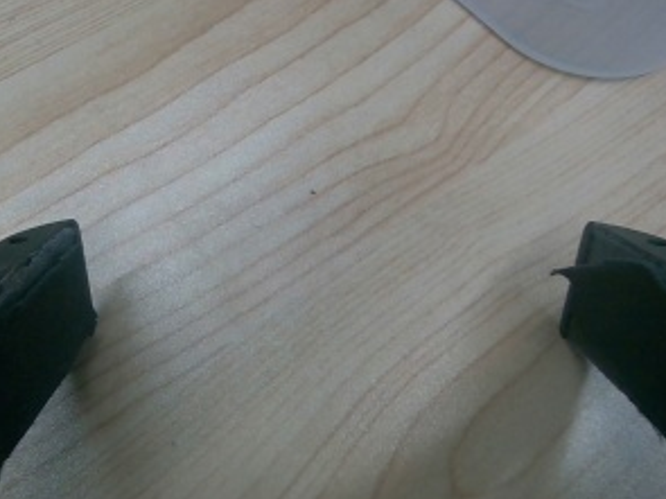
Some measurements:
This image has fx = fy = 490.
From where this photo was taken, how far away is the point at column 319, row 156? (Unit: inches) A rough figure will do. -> 4 in
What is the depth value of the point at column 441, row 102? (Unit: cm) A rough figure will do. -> 12 cm
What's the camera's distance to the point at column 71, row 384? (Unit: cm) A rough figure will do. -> 9 cm
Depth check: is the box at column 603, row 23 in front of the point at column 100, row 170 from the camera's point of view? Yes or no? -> no
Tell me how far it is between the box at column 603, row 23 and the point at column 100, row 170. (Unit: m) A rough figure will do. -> 0.13 m
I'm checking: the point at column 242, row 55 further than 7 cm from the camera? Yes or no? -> yes
